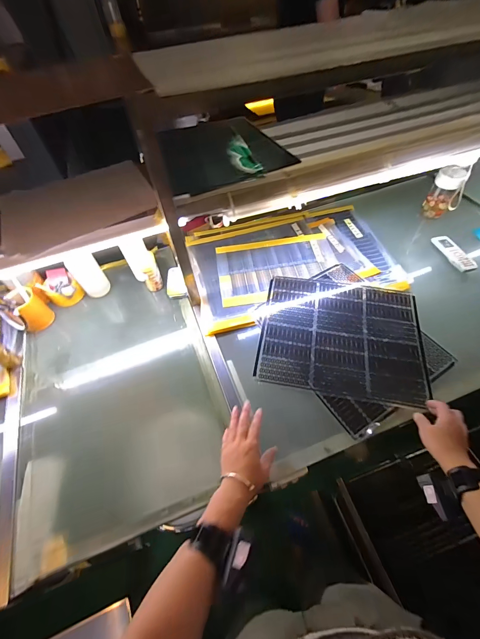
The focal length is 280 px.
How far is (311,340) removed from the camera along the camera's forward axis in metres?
0.753

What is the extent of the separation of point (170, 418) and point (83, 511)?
11.73 inches

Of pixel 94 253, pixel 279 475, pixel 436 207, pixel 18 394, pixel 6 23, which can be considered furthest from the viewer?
pixel 6 23

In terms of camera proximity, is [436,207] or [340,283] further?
[436,207]

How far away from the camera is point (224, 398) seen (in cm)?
66.8

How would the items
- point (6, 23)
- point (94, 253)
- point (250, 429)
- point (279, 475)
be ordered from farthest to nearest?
point (6, 23) → point (94, 253) → point (279, 475) → point (250, 429)

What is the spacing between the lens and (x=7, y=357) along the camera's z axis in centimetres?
69.9

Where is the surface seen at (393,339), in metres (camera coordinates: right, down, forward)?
(0.407, 0.053, 0.748)

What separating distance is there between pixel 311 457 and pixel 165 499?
468mm

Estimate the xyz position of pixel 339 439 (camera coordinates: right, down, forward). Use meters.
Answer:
(0.218, 0.263, 0.620)

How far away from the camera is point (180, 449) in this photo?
0.862 meters

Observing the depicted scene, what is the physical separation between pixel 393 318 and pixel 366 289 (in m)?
0.111

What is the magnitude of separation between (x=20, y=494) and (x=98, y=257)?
0.589 meters

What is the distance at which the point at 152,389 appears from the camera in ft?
2.731

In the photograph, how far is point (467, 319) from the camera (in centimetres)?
84.7

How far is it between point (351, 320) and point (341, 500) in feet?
1.553

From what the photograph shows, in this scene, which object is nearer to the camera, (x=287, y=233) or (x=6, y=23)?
(x=287, y=233)

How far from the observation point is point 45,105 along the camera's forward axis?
1620 millimetres

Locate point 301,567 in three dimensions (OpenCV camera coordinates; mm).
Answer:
(198, 796, 907)

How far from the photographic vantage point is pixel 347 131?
86.5 centimetres

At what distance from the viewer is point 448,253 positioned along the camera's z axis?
89.2cm

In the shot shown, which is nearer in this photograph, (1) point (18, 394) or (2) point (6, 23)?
(1) point (18, 394)

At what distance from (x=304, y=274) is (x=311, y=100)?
996 mm
